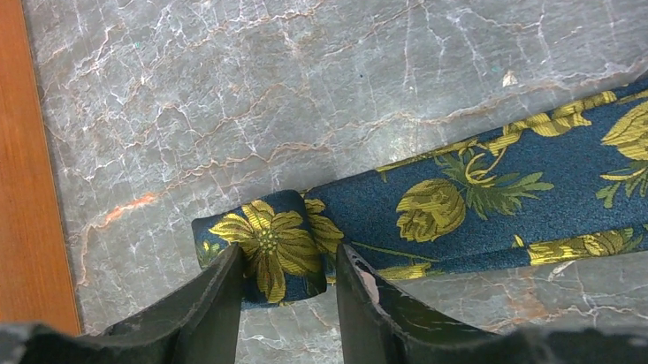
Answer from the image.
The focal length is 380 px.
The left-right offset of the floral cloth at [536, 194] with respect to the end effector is 7.2 centimetres to the right.
